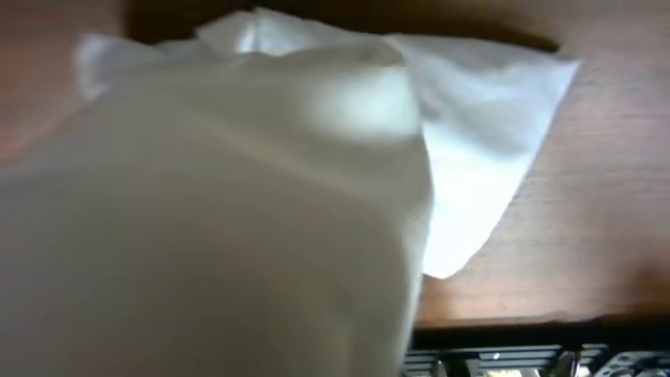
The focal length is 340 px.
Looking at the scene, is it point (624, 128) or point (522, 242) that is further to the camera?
point (522, 242)

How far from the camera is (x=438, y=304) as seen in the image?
1.074ft

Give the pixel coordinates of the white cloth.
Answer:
(263, 211)

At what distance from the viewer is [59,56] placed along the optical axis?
17.2 cm

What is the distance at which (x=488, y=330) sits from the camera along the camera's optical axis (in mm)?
360

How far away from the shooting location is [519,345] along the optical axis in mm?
352

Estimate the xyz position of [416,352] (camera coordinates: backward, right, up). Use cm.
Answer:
(-36.1, 8.5, -17.4)

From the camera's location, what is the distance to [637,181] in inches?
8.86

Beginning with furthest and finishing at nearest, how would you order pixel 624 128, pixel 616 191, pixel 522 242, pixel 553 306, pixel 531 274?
pixel 553 306
pixel 531 274
pixel 522 242
pixel 616 191
pixel 624 128

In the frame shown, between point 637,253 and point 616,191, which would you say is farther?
point 637,253

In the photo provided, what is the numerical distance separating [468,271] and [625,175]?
13.1cm

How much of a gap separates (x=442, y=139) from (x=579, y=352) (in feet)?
1.053

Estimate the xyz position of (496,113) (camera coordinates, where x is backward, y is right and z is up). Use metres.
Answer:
(-0.182, 0.086, 0.041)

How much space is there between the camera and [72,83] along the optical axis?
0.595ft

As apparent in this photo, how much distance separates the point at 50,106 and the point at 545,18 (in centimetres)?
26.5

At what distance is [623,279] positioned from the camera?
0.299m

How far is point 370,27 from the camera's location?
163 millimetres

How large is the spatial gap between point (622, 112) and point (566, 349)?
10.84 inches
